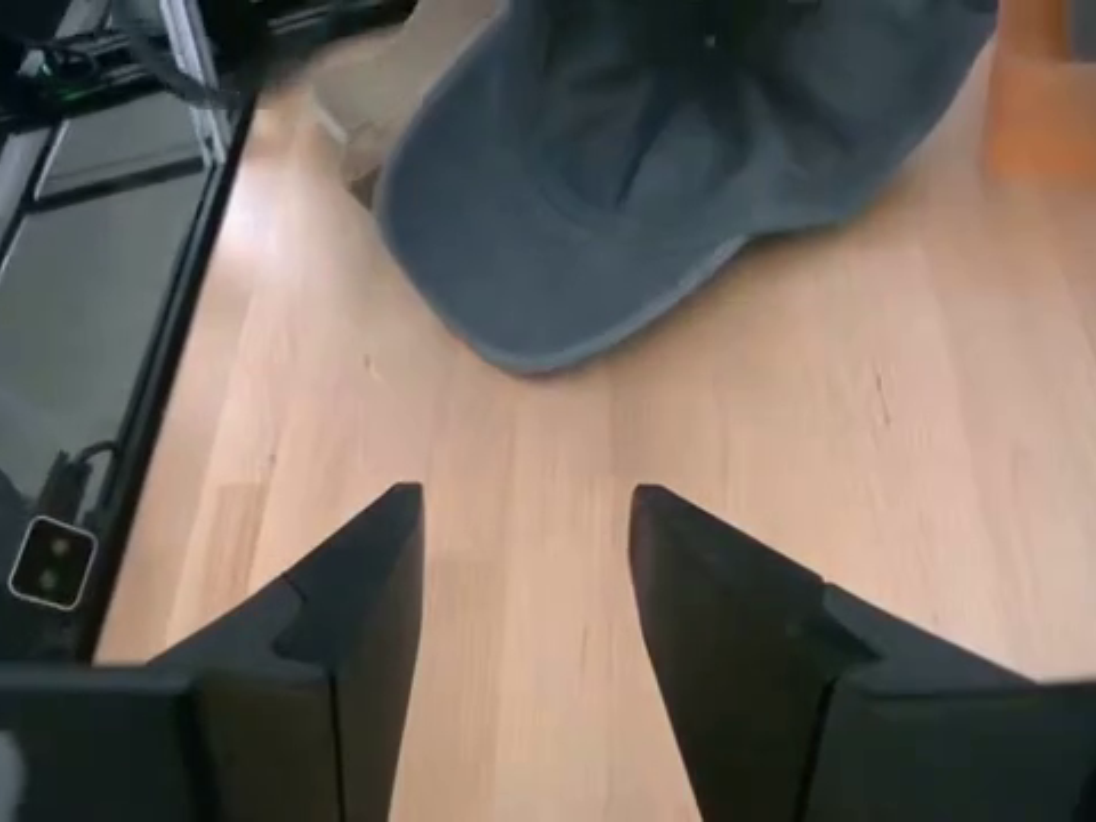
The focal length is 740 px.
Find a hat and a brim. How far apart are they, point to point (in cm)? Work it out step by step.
Hat: pixel (645, 133), depth ≈ 39.3 cm
Brim: pixel (542, 281), depth ≈ 38.5 cm
Difference in the image plane ≈ 9.8 cm
Depth difference = 39.3 - 38.5 = 0.8 cm
Total distance = √(difference in the image plane² + depth difference²) = √(9.8² + 0.8²) = 9.8 cm
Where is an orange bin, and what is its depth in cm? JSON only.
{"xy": [1085, 117], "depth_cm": 29.6}
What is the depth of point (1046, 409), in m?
0.286
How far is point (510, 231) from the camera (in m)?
0.399
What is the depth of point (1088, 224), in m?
0.310
